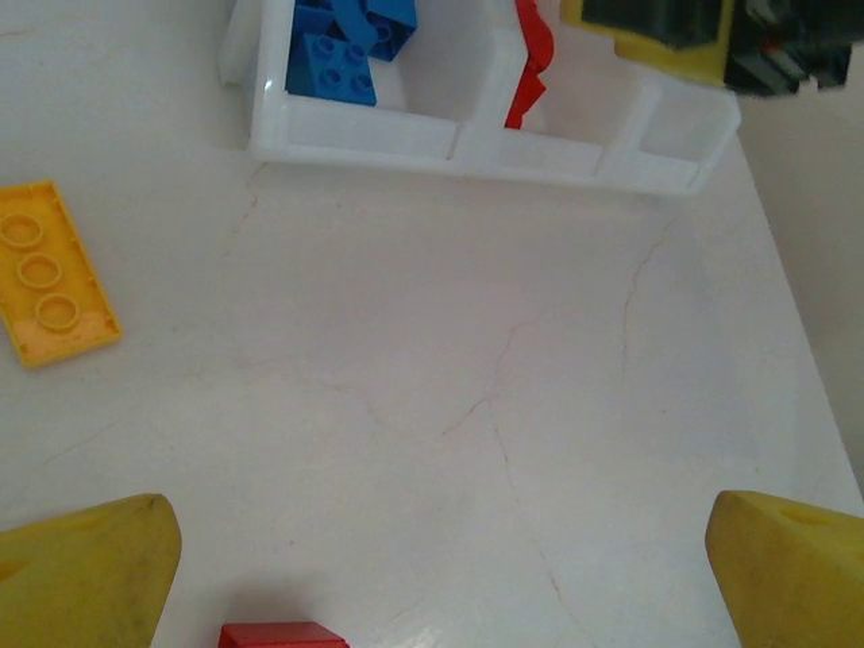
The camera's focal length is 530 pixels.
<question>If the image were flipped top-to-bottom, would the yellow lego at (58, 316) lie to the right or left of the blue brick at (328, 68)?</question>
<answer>left</answer>
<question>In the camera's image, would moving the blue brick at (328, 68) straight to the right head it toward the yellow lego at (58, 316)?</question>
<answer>no</answer>
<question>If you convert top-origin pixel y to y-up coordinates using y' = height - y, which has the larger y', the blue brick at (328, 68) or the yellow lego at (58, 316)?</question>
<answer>the blue brick</answer>
